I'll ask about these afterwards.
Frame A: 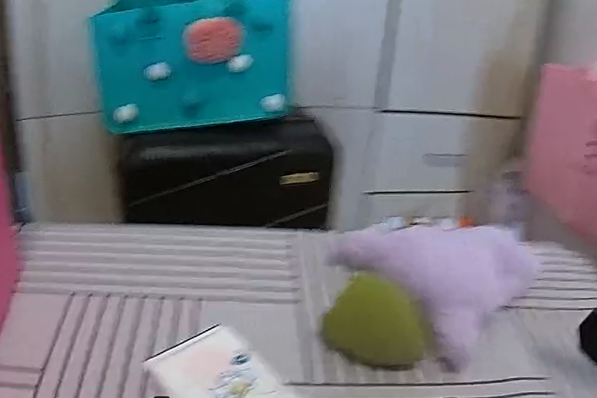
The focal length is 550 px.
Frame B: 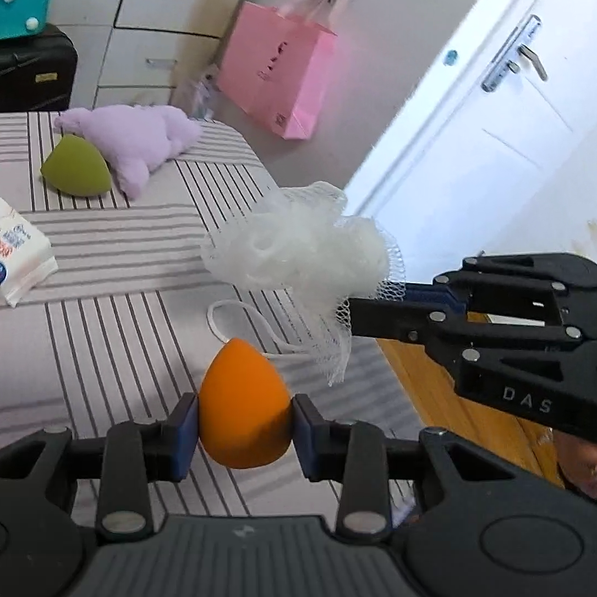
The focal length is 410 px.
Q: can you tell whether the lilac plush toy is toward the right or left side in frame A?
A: Right
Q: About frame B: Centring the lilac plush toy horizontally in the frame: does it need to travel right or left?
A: Right
